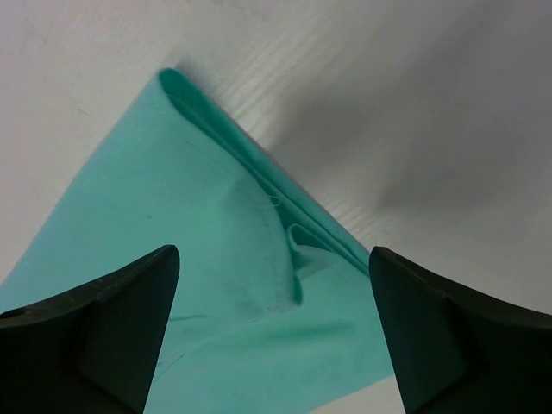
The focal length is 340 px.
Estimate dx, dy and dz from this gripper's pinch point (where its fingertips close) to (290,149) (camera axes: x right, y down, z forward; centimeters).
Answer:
(1.1, -4.6, 1.5)

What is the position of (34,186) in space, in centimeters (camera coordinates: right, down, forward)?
(-15.2, -1.2, 21.4)

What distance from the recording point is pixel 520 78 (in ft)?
0.430

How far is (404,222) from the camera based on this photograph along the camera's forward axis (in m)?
0.166

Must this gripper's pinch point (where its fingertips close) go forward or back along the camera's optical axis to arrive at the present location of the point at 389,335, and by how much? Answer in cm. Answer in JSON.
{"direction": "back", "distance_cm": 2.7}

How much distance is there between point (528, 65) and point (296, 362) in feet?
0.651

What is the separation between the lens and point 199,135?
0.168 m

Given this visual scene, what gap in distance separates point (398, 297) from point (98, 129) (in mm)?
172

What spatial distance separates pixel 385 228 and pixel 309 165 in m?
0.050

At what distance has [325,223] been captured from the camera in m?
0.173

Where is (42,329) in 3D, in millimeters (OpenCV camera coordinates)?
(-45, 24, 65)

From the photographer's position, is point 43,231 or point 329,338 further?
point 43,231

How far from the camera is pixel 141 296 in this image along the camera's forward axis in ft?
0.364

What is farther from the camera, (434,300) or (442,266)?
(442,266)

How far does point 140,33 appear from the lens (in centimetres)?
15.9

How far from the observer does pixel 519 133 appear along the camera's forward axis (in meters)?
0.138

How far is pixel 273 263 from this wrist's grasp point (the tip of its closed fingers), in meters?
0.042

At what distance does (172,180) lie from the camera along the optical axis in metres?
0.184

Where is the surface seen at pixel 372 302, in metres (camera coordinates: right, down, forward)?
(0.053, 0.052, 0.183)

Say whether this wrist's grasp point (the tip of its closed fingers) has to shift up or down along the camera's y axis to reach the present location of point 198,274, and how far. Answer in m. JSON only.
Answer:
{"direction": "down", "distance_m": 0.024}

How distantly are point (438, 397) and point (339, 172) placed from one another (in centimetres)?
10.2

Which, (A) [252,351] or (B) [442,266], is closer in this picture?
(B) [442,266]

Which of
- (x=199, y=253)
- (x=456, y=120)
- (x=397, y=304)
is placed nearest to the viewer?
(x=397, y=304)

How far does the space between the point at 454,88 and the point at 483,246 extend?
0.076 metres

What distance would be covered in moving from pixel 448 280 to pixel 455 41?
94 mm

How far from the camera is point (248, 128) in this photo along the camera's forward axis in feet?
0.541

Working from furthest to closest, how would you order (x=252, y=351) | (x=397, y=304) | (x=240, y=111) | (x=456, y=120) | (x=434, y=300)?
(x=252, y=351) > (x=240, y=111) > (x=456, y=120) > (x=397, y=304) > (x=434, y=300)
